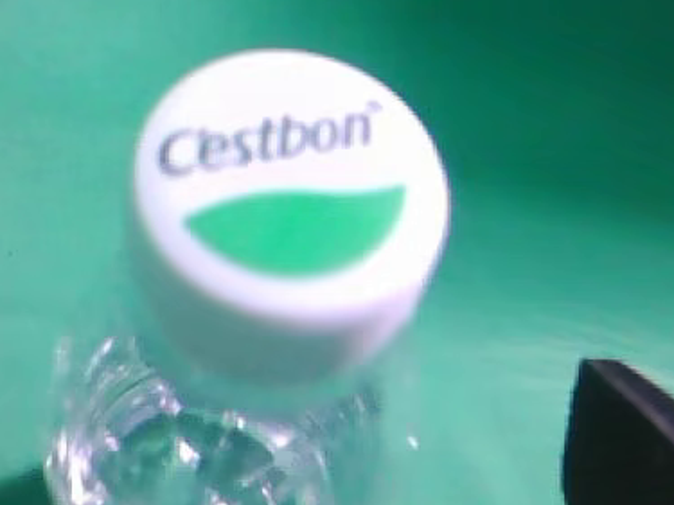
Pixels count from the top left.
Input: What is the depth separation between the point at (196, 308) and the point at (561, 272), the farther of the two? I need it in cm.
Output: That's about 22.3 centimetres.
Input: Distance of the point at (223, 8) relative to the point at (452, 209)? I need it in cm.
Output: I get 11.8 centimetres.
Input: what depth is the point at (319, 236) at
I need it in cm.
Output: Maybe 8.6 centimetres.
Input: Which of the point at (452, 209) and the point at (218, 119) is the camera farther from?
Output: That's the point at (452, 209).
